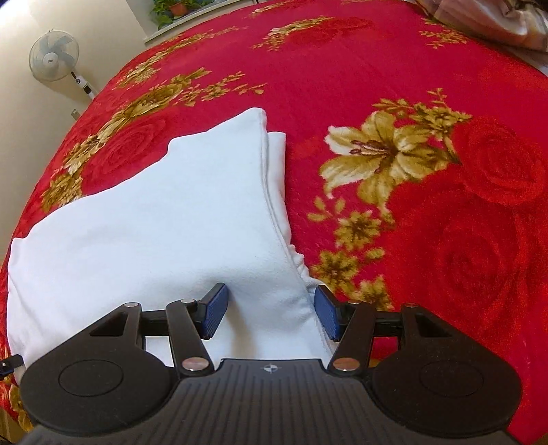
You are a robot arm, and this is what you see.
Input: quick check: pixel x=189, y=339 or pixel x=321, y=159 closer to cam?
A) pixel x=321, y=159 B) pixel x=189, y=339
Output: B
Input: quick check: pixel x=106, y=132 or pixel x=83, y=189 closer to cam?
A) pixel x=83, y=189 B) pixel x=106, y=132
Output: A
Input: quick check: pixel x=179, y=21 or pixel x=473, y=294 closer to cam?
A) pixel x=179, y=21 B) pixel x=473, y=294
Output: B
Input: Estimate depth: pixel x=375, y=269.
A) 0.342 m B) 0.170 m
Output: B
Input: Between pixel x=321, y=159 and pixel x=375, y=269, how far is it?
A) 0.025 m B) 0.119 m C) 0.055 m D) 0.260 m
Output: B
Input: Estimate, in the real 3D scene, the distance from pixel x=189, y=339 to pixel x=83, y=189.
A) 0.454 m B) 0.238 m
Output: A
